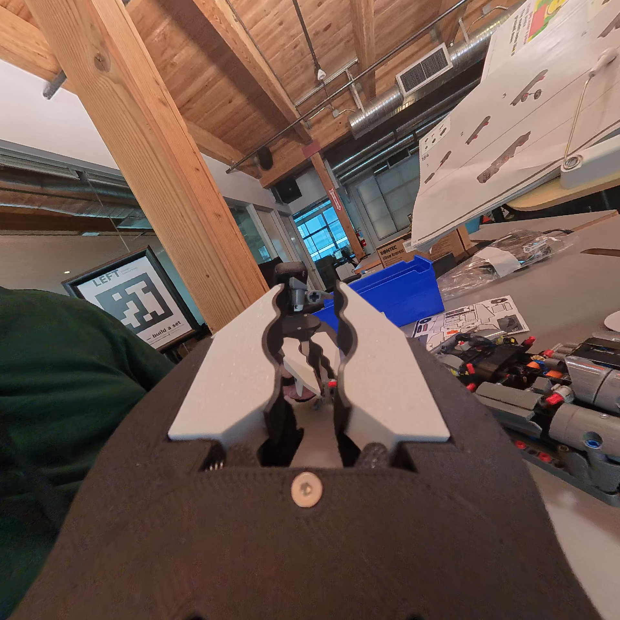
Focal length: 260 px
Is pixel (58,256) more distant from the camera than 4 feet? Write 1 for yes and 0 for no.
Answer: 1
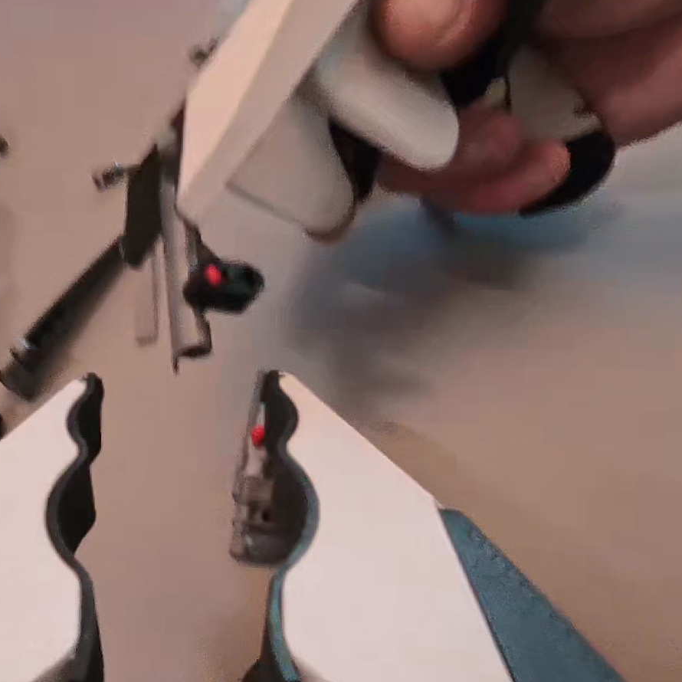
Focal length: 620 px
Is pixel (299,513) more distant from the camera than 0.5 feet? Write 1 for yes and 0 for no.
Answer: 0
